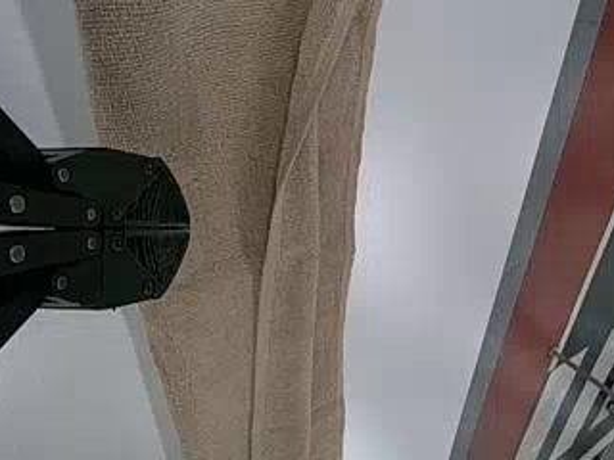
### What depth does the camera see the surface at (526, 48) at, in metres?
0.340 meters

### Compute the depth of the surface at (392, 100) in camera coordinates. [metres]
0.300 meters

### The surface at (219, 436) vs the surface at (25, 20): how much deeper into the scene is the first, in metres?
0.150 meters

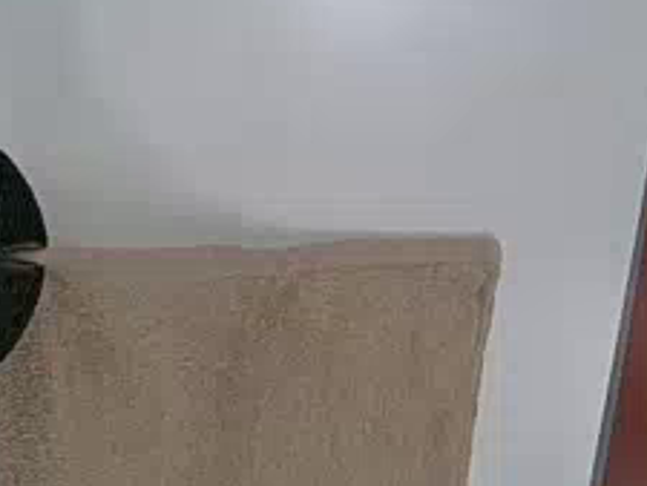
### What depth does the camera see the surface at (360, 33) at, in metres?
0.327 meters

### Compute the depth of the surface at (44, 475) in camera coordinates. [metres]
0.265 meters

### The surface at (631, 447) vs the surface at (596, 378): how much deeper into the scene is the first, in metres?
1.801 meters

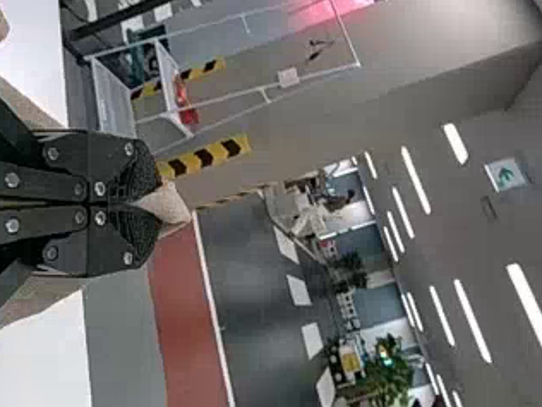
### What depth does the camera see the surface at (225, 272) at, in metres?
3.667 meters

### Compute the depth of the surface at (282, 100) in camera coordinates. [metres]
2.365 meters

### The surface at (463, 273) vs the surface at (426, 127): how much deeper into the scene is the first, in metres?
2.587 meters

